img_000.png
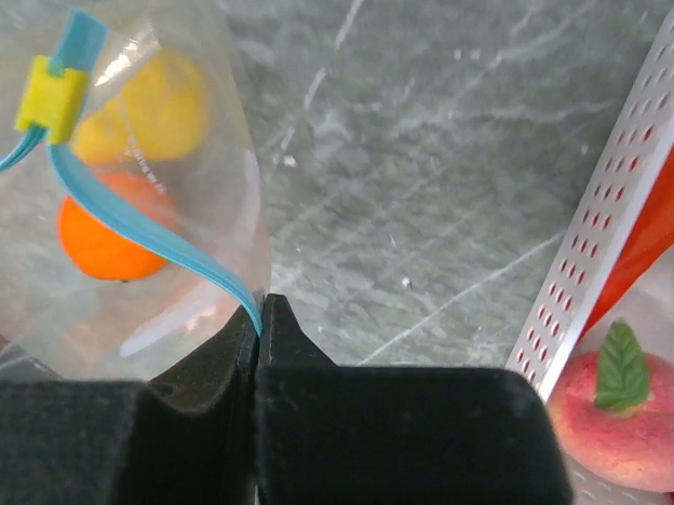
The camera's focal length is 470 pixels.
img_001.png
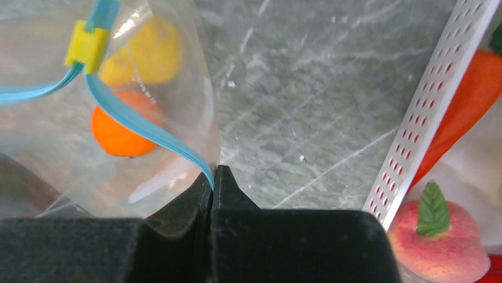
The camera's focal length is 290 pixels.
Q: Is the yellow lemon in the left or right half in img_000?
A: Left.
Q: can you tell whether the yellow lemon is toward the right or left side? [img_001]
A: Left.
